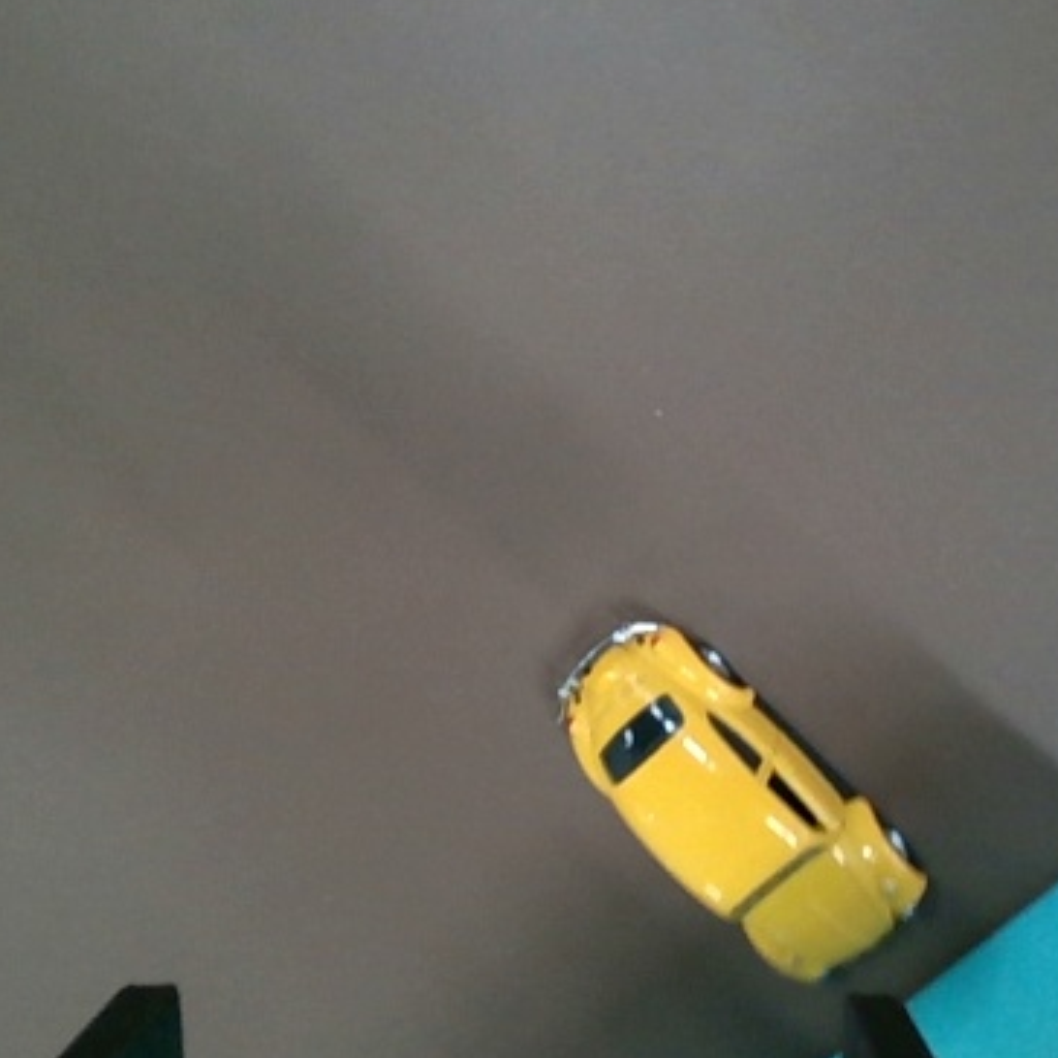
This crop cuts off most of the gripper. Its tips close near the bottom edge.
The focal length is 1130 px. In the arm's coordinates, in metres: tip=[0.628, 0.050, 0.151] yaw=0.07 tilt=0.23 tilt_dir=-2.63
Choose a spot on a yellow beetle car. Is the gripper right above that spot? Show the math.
Yellow beetle car: pixel (736, 806)
Going straight down, the gripper lands at: (656, 733)
Offset right in the picture ≈ 0.021 m
Offset up in the picture ≈ -0.018 m
Picture right, in the arm's axes = (cos(yaw), sin(yaw)) = (cos(0.07), sin(0.07)) = (0.998, 0.070)
Picture up, in the arm's axes = (-sin(yaw), cos(yaw)) = (-0.070, 0.998)
Move = offset right × picture right + offset up × picture up = 0.021 × (0.998, 0.070) + (-0.018) × (-0.070, 0.998) = (0.022, -0.016) m
Target = tip + move = (0.628, 0.050) + (0.022, -0.016) = (0.650, 0.034) m
Distance to move = √(0.022² + (-0.016)²) = 0.027 m
Lined up (within 0.02 m)? 0.027 ≥ 0.02, so no
